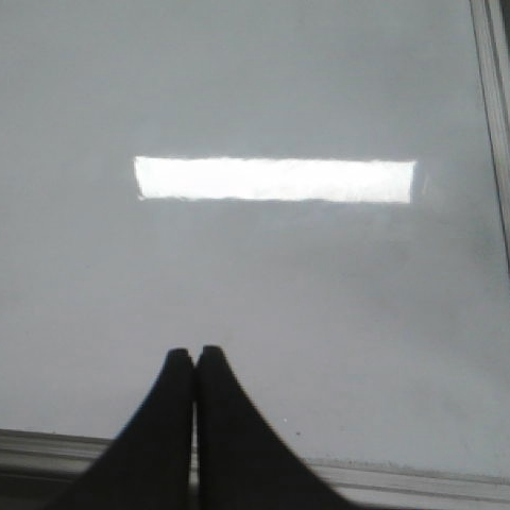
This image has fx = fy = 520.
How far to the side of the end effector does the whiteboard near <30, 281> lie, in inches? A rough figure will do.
Left: 4 inches
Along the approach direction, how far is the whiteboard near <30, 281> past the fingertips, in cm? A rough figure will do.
18 centimetres
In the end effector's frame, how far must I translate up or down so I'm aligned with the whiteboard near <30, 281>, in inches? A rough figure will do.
Down: 2 inches
